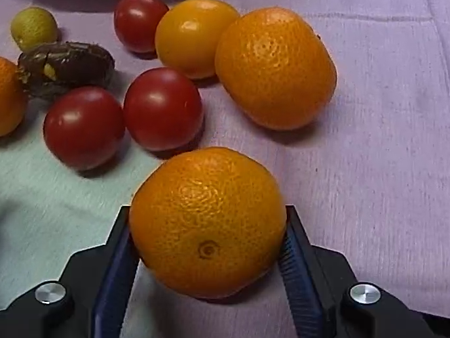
To line the dark date up vertically with the orange tomato located at (196,36) in the picture, must the dark date slide to the left?
[A] no
[B] yes
=> A
If you widened the canvas to add room next to the dark date on the side away from the orange tomato located at (196,36), which edge would you extend, left or right?
[A] left
[B] right
=> A
Flicking between left and right images of a stereo camera here, which would appear to jump more: the orange tomato located at (196,36) or the orange mandarin located at (207,223)?
[A] the orange mandarin
[B] the orange tomato
=> A
